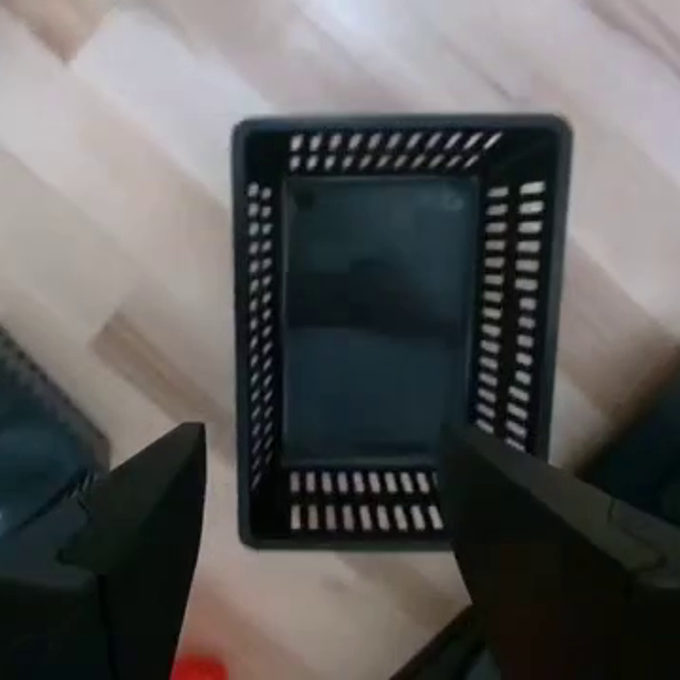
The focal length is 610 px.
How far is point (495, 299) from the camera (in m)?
0.257
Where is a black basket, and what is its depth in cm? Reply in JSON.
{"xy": [393, 331], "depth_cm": 27.6}
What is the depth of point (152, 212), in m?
0.269
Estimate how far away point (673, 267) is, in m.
0.273
